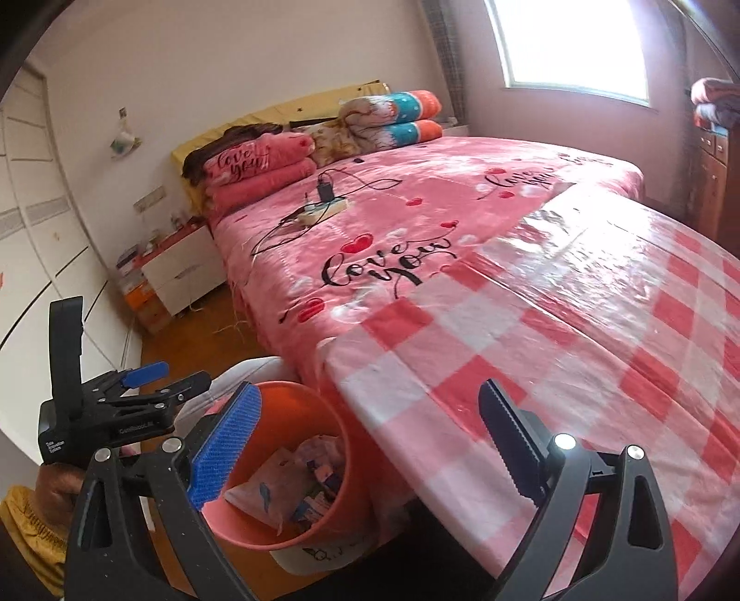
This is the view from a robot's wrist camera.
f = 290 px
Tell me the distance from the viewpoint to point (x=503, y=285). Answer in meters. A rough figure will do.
The camera is 0.27 meters from point (x=503, y=285).
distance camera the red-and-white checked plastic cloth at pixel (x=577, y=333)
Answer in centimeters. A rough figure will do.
Estimated at 20 centimeters.
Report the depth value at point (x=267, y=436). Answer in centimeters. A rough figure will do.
Maybe 38 centimeters.
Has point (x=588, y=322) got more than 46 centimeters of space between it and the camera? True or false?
false
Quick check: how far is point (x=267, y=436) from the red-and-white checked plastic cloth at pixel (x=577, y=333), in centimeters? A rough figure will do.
About 42 centimeters apart.
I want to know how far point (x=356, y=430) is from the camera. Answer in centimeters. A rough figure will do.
28 centimeters or so.
